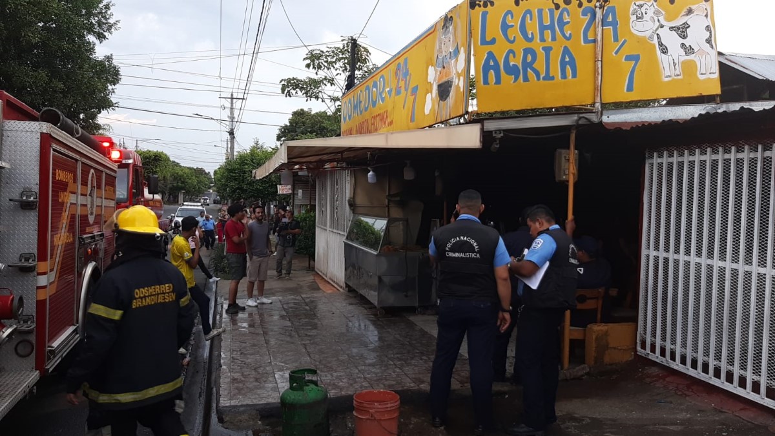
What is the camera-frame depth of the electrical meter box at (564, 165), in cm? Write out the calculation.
Edges: (565, 148), (565, 182)
Physical size across the line of sight ≈ 34.9 cm
Size in pixels = 182 - 148 = 34 px
Focal length ≈ 570 px
Distance = focal length * physical size / size in pixels = 570 * 34.9 / 34 = 585.1 cm
